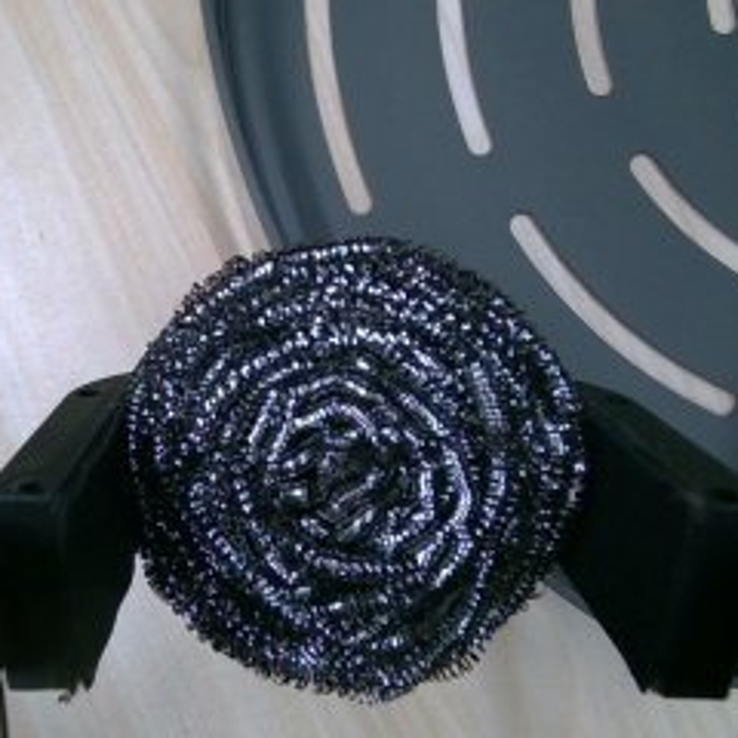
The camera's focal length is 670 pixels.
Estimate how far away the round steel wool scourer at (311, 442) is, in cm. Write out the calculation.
True size ~ 5.5 cm
Endpoints: (149, 352), (542, 570)
Apparent size = sqrt((542 - 149)**2 + (570 - 352)**2) = 449 px
Distance = focal length * true size / apparent size = 670 * 5.5 / 449 = 8.2 cm
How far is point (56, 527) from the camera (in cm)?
6.7
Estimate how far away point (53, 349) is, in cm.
20.7
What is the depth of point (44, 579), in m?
0.07
